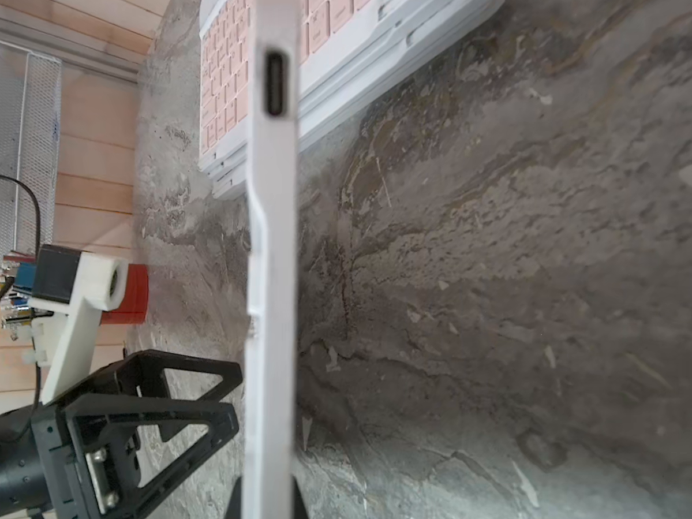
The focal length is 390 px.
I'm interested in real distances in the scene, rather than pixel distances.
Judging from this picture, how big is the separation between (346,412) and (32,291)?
0.189 metres

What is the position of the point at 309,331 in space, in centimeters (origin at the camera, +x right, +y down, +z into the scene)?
(-2.5, 4.2, 23.9)

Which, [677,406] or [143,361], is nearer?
[677,406]

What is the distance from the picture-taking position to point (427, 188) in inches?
7.16

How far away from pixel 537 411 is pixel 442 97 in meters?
0.121

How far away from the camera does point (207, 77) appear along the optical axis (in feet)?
1.031

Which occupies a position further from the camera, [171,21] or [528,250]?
[171,21]

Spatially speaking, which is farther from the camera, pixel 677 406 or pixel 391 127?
pixel 391 127

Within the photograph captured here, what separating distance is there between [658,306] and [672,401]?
0.023 meters

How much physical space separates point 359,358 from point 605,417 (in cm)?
10.2

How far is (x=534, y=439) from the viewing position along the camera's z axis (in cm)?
14.3

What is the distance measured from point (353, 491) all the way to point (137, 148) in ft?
2.217

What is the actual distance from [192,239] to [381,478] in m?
0.311

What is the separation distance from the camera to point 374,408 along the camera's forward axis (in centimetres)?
19.5

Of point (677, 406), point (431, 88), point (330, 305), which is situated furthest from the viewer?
point (330, 305)

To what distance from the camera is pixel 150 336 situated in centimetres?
52.3

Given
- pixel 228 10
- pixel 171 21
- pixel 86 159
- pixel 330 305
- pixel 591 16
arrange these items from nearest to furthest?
pixel 591 16 → pixel 330 305 → pixel 228 10 → pixel 171 21 → pixel 86 159

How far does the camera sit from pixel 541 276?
5.74 inches

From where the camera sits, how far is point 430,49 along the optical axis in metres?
0.179

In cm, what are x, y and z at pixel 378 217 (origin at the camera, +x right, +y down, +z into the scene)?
(1.4, -2.0, 20.3)

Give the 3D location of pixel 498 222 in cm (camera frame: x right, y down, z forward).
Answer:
(5.4, -1.2, 15.8)

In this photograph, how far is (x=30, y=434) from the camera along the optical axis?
178 mm

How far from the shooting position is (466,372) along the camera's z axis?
0.530 feet
